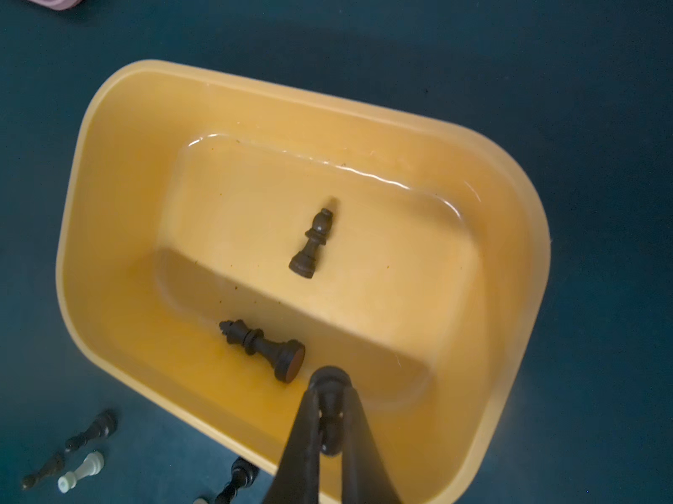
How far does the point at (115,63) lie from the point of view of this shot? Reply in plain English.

23 centimetres.

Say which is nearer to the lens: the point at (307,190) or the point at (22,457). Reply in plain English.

The point at (307,190) is nearer the lens.

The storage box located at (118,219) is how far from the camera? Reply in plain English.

The depth is 19 centimetres.

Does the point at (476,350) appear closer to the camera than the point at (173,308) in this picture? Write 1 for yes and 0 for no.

1

